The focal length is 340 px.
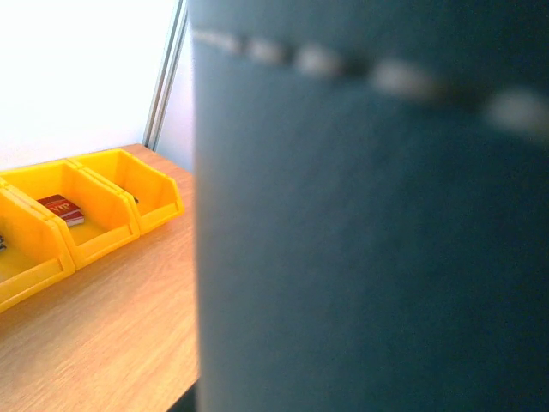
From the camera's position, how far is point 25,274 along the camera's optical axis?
39.0 cm

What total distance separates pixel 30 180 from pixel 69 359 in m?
0.29

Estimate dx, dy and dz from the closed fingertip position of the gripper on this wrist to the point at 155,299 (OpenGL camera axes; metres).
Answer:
(-0.170, -0.106, -0.391)

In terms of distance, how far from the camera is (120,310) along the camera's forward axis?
0.45m

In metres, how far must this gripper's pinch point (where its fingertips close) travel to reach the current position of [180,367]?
0.38

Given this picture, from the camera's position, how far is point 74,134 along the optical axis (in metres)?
0.70

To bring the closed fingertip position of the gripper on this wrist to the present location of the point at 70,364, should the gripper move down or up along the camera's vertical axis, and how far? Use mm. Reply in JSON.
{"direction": "down", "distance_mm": 144}

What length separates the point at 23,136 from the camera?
603 mm

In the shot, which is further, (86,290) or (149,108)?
(149,108)

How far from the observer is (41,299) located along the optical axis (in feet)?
1.37

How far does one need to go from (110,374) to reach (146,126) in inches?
26.45

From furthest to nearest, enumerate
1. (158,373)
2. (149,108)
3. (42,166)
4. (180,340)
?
(149,108) > (42,166) > (180,340) > (158,373)

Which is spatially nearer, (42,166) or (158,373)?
(158,373)

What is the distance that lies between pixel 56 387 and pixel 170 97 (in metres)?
0.70

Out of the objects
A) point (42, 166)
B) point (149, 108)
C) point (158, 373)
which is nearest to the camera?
point (158, 373)

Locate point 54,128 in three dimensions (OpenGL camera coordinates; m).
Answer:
(-0.426, 0.147, -0.652)

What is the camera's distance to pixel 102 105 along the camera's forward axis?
0.73 metres

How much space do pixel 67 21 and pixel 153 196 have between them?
13.08 inches

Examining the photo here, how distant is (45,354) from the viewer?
14.42 inches

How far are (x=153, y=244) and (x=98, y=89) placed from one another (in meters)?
0.36

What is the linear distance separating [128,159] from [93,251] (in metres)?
0.24

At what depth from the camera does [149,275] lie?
52.3cm

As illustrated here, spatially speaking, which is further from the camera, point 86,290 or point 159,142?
point 159,142

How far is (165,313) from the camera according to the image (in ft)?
1.55

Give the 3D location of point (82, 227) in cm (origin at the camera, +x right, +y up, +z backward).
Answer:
(-31.0, -4.0, -54.6)

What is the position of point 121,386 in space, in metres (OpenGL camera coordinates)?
(-0.166, -0.202, -0.368)
